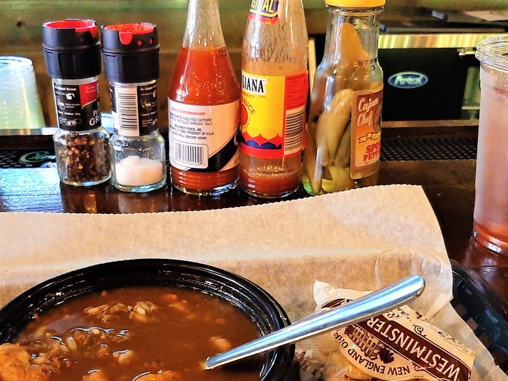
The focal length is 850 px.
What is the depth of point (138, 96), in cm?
56.7
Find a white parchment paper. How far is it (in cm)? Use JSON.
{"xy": [219, 241], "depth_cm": 50.4}
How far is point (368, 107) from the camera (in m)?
0.545
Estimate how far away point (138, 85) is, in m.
0.561
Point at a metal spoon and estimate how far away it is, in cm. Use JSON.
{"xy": [326, 321], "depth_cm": 37.4}
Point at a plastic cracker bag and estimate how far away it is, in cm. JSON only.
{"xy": [392, 378], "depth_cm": 41.3}
